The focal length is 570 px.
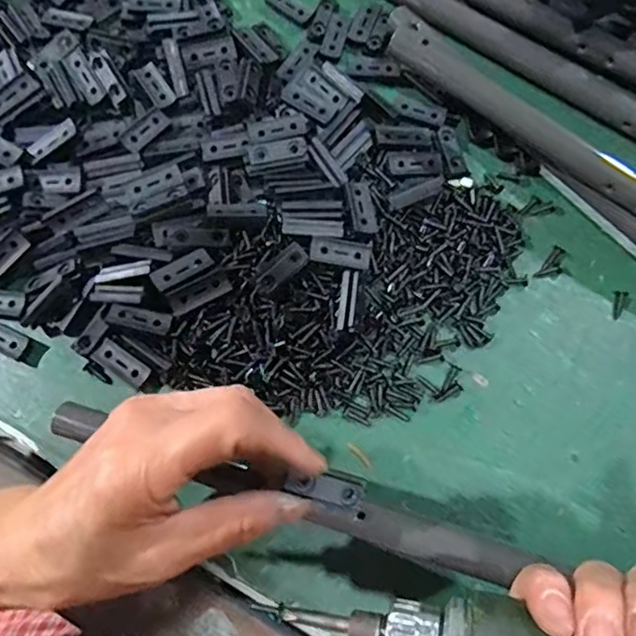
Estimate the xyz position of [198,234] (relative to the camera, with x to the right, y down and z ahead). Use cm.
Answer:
(-6.9, -4.8, 32.9)

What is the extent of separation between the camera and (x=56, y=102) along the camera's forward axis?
0.359 metres

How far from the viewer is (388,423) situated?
1.026 feet

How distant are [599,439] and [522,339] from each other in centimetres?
6.7

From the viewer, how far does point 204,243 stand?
330 mm

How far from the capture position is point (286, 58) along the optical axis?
1.262 feet

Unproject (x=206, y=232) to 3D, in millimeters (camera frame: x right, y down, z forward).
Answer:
(-65, -50, 331)

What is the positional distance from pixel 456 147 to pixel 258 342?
17.8 centimetres

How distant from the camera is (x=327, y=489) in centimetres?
23.3

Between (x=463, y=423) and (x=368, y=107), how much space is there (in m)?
0.203

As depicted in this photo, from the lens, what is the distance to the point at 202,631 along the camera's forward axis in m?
0.275

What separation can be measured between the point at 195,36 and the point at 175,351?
207mm

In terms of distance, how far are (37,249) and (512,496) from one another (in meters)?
0.301

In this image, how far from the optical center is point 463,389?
1.046ft

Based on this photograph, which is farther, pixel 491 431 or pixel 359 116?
pixel 359 116

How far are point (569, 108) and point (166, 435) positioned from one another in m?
0.323

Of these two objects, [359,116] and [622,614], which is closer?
[622,614]

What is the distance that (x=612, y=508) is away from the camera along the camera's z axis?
297 millimetres

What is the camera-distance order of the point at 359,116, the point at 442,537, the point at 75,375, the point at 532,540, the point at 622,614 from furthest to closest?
the point at 359,116 > the point at 75,375 > the point at 532,540 > the point at 442,537 > the point at 622,614

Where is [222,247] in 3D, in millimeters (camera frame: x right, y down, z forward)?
(-56, -41, 333)

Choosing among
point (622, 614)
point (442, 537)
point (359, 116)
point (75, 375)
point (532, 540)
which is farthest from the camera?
point (359, 116)

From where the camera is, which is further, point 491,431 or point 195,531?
point 491,431

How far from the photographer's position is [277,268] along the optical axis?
322 millimetres
